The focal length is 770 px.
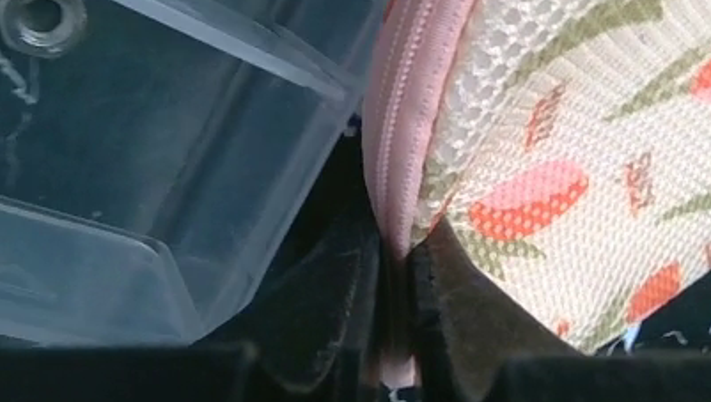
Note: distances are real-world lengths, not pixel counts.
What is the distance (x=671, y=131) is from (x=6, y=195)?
13.2 cm

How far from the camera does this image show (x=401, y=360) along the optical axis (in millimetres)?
119

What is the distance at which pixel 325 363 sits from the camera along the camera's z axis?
0.07m

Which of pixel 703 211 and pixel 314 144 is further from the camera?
pixel 703 211

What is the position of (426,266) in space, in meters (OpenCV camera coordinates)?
(0.010, 0.009, 0.108)

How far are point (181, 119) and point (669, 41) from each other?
0.10 metres

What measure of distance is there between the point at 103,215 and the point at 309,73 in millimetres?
50

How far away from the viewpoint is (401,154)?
111mm

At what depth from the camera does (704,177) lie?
170 millimetres

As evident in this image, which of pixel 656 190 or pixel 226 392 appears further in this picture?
pixel 656 190

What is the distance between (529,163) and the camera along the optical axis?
0.14m

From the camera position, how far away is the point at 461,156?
0.12m

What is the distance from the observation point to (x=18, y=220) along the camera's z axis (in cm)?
15.0

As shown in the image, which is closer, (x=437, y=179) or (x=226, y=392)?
(x=226, y=392)

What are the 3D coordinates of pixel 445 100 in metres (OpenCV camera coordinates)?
(0.014, -0.015, 0.115)

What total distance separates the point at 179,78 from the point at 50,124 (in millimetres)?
25

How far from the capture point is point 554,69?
0.412 ft

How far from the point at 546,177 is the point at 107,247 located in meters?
0.09

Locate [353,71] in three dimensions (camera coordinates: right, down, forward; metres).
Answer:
(0.000, -0.027, 0.159)

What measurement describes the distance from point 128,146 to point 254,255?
33 mm

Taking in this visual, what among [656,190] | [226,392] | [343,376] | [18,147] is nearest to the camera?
[226,392]

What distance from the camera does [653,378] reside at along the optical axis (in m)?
0.03

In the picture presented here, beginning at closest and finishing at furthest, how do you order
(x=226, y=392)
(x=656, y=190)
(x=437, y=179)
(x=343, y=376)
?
(x=226, y=392), (x=343, y=376), (x=437, y=179), (x=656, y=190)
